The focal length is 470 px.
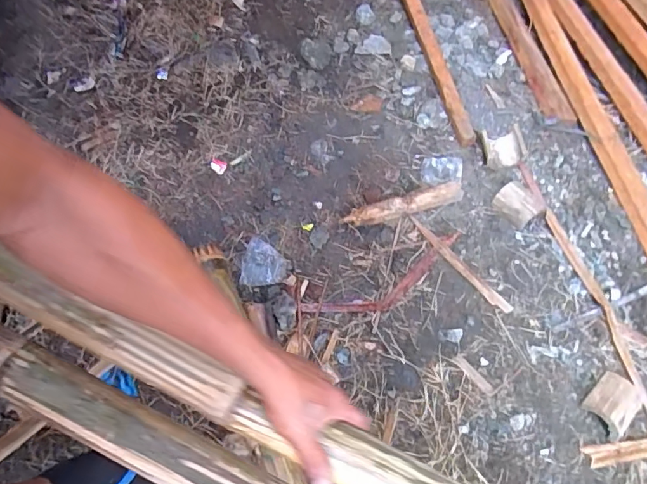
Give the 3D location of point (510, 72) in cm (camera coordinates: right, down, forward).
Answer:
(55.4, -50.3, 140.1)

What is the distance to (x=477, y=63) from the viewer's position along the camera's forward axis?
1409mm

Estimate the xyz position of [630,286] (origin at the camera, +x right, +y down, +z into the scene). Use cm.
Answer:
(70.3, 10.1, 108.3)

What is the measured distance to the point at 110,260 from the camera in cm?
33.6

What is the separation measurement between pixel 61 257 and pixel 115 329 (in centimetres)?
17.6

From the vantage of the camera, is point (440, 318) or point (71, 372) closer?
point (71, 372)

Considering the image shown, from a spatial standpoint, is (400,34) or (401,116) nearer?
(401,116)

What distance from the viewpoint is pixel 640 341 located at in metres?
1.027

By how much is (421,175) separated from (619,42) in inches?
29.68

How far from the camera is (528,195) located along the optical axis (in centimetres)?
115.0

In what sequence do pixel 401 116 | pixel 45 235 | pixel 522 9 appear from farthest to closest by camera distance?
1. pixel 522 9
2. pixel 401 116
3. pixel 45 235

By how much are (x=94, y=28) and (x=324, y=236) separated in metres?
1.016

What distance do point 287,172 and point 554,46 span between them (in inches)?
32.31

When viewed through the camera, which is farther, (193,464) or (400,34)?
(400,34)

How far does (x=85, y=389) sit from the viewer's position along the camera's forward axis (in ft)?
1.714

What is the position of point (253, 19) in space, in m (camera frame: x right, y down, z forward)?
(-0.228, -0.722, 1.533)

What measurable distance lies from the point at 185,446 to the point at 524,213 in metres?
0.947

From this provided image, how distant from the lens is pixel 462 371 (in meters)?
0.993

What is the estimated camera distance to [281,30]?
1.529 metres

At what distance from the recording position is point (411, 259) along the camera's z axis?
3.721 ft

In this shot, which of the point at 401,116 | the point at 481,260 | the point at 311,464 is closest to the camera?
the point at 311,464

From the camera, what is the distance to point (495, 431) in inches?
36.85

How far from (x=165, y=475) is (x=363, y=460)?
0.209 meters
